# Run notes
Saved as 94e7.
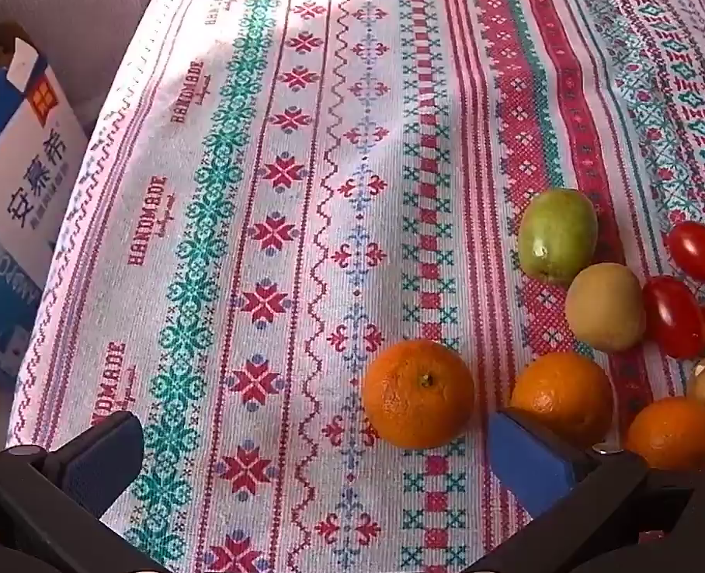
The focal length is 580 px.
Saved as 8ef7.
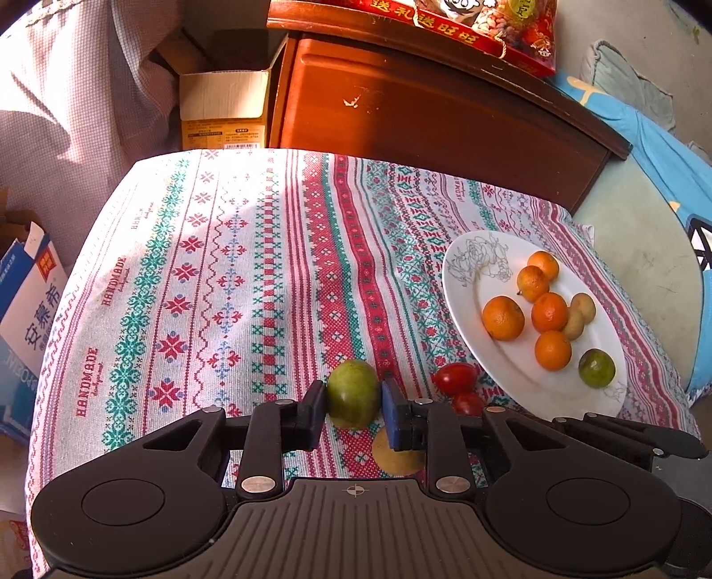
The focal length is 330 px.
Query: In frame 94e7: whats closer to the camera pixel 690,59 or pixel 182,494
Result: Pixel 182,494
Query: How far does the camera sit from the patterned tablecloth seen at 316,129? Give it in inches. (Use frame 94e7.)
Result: Approximately 9.1 inches
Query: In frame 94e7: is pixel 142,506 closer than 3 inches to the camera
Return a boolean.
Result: False
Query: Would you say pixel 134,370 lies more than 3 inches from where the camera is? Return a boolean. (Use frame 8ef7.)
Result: True
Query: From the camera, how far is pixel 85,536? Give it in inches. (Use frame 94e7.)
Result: Approximately 2.7 inches
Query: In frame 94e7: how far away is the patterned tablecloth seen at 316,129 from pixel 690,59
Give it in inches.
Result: Approximately 7.9 inches
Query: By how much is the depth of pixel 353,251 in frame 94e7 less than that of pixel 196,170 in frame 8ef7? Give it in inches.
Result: 2.4 inches
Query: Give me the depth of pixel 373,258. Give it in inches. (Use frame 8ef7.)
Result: Approximately 9.6 inches
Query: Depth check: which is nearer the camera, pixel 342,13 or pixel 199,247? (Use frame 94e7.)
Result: Pixel 199,247
